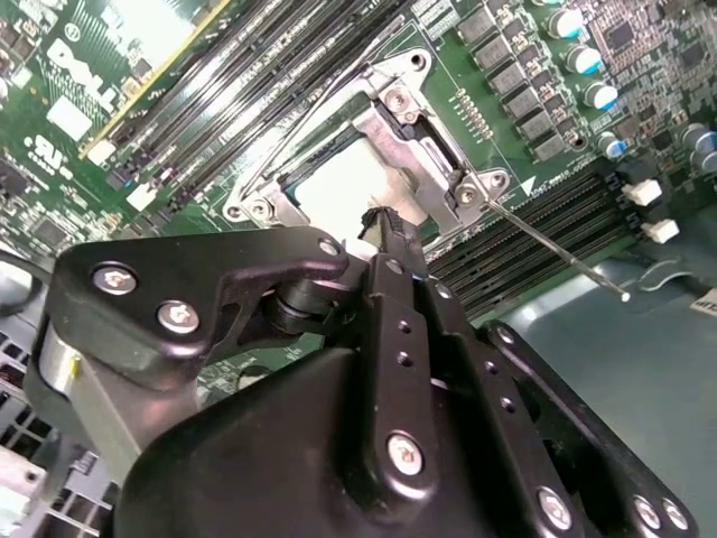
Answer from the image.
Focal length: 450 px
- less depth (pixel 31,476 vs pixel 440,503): pixel 440,503
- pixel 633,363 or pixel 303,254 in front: pixel 303,254
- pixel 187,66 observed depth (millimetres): 155
